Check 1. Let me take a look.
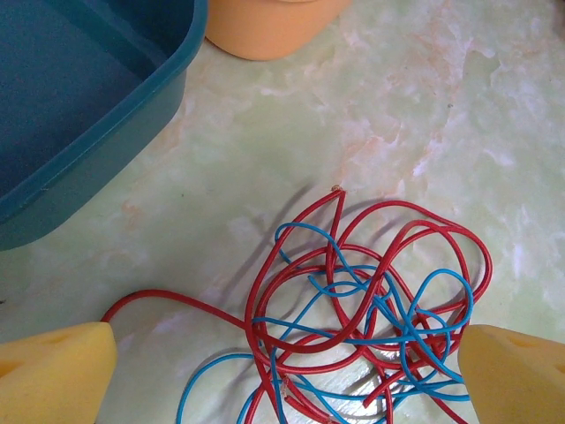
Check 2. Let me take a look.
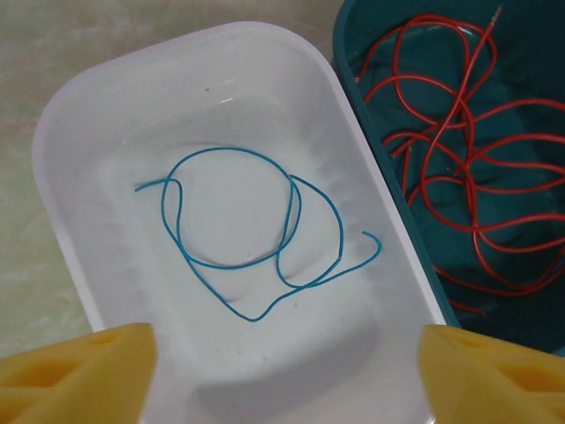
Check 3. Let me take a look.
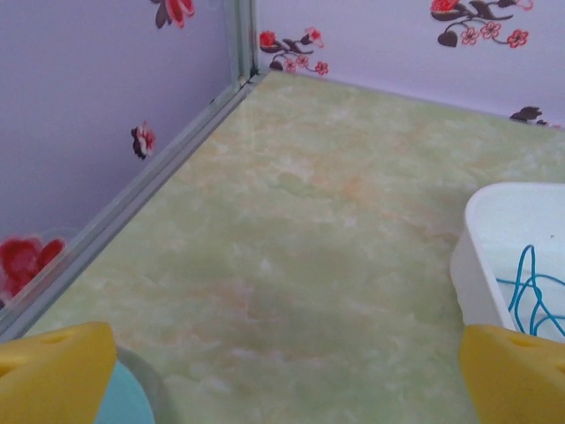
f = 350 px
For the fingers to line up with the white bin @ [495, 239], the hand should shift 6.5 inches to the right.
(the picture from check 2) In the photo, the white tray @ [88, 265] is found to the left of the gripper.
